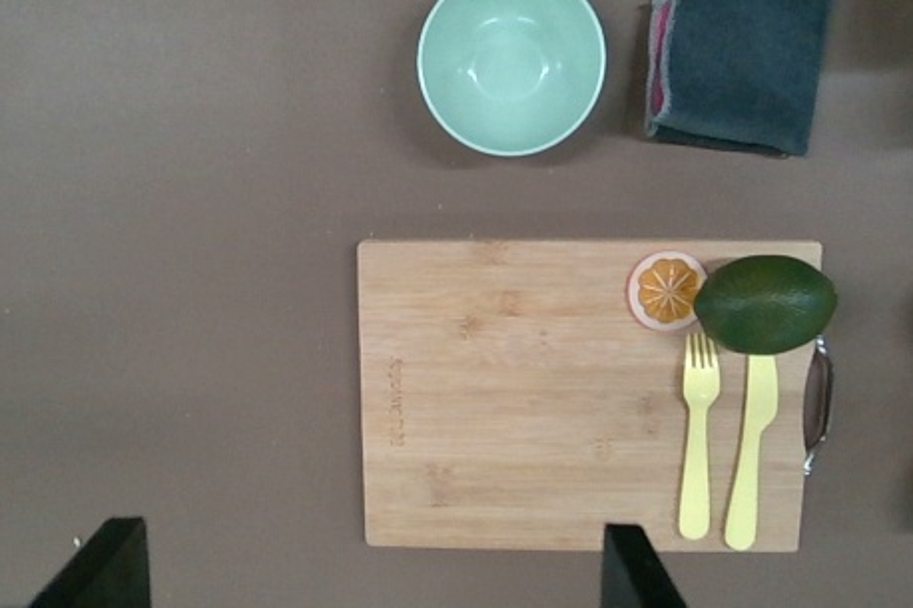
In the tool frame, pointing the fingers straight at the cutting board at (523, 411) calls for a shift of 0.08 m to the right and 0.10 m down.
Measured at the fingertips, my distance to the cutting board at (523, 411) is 0.42 m.
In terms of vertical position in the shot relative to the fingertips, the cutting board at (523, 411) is further up.
